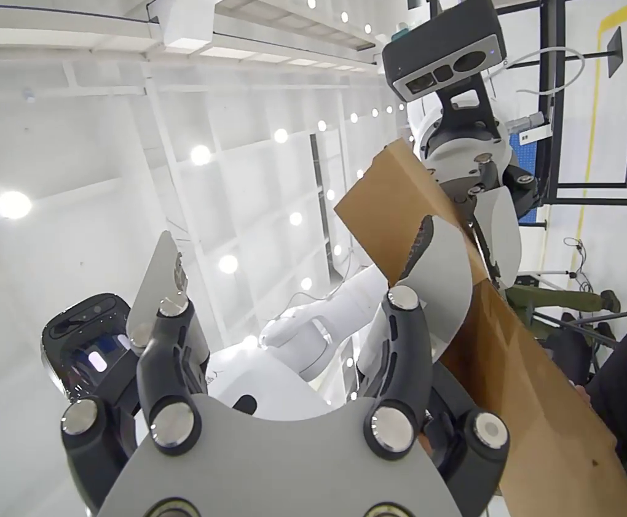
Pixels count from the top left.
How much distance lies between point x=228, y=87 and point x=209, y=107, point to point?
Options: 45.1 centimetres | 75.9 centimetres
Answer:
45.1 centimetres
Report the depth value at point x=410, y=37.
Options: 35.2 centimetres | 17.1 centimetres | 8.3 centimetres | 72.6 centimetres
Answer:
17.1 centimetres
Estimate the camera's range to point x=278, y=349.
Options: 55.1 centimetres | 143.1 centimetres | 88.8 centimetres
Answer:
55.1 centimetres
Point x=330, y=335 is how far from the camera?
Options: 102.4 centimetres | 57.9 centimetres
Answer:
57.9 centimetres
